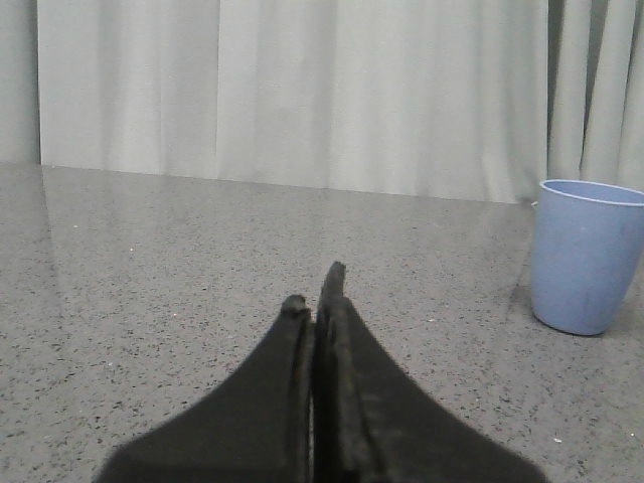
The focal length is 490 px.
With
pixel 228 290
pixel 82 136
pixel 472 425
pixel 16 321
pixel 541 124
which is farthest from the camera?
pixel 82 136

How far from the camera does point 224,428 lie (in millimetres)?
65

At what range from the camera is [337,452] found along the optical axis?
0.232 ft

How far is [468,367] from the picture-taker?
1.049ft

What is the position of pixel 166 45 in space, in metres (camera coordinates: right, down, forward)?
(-0.234, -0.260, 0.743)

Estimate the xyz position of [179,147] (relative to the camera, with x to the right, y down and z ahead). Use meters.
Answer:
(-0.228, -0.114, 0.789)

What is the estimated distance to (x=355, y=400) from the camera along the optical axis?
0.074 m

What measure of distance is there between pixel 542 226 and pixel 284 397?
0.343m

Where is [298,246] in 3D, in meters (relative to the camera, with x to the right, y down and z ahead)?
(-0.026, 0.029, 0.525)

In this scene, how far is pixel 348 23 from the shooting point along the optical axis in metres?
0.728

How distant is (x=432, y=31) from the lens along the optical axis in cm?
71.9

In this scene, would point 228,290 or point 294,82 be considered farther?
point 294,82

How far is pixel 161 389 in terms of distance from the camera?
0.277 metres

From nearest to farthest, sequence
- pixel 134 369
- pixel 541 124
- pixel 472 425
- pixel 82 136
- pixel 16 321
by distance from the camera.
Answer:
pixel 472 425 < pixel 134 369 < pixel 16 321 < pixel 541 124 < pixel 82 136

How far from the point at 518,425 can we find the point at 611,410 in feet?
0.208

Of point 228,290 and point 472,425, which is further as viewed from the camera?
point 228,290

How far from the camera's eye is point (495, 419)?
27.2cm

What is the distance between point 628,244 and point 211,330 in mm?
291

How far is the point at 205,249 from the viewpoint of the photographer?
496 mm

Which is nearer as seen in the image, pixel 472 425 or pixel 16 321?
pixel 472 425

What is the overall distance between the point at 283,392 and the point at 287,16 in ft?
2.388

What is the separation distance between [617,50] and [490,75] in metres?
0.180

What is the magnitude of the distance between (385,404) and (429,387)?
24.0 cm
